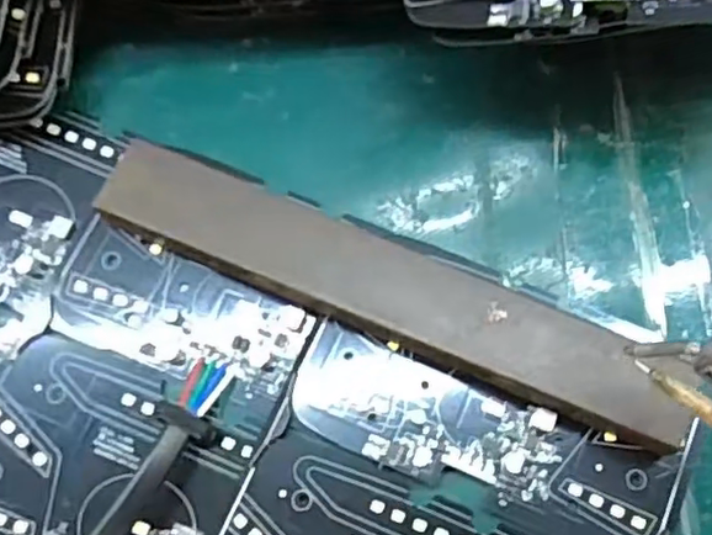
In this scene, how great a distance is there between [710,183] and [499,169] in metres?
0.079

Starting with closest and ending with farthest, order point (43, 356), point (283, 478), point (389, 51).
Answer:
point (283, 478)
point (43, 356)
point (389, 51)

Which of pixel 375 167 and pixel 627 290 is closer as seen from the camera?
pixel 627 290

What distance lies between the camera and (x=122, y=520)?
0.767 ft

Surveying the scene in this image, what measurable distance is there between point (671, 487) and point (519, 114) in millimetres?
145

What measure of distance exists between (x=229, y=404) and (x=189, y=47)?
0.141m

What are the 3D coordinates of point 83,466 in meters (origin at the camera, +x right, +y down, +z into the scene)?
(-0.091, 0.067, 0.255)

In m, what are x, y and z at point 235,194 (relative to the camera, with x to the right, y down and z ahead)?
(-0.042, -0.025, 0.266)

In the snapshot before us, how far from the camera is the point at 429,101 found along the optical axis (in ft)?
0.934

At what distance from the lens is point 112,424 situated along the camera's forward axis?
0.847ft

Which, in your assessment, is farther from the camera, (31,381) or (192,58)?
(192,58)

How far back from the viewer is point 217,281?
0.270 m

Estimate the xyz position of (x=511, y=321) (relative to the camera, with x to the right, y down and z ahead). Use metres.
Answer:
(0.051, 0.018, 0.236)

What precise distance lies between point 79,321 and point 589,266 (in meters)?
0.182

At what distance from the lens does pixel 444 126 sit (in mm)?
280

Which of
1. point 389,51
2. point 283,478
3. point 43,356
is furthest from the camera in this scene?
point 389,51

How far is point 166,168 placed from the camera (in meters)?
0.269

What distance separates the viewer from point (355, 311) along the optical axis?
0.795ft

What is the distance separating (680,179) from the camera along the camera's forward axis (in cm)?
26.4

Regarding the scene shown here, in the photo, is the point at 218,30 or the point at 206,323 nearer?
the point at 206,323

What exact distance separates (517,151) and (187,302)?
0.434ft

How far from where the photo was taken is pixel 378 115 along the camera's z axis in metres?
0.286

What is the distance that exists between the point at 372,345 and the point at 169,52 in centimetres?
14.1
